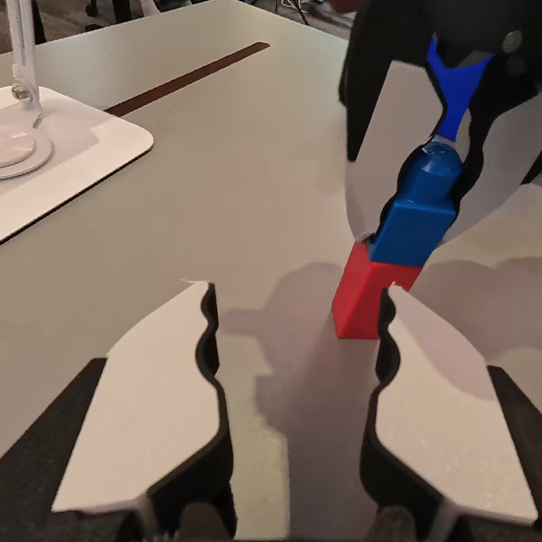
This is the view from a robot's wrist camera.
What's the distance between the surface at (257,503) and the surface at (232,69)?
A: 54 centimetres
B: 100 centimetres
A

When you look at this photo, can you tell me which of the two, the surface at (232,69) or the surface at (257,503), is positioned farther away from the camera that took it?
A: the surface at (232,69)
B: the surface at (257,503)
A

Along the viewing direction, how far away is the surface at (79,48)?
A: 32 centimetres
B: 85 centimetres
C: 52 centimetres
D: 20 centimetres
C

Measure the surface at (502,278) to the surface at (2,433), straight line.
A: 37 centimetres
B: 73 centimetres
A

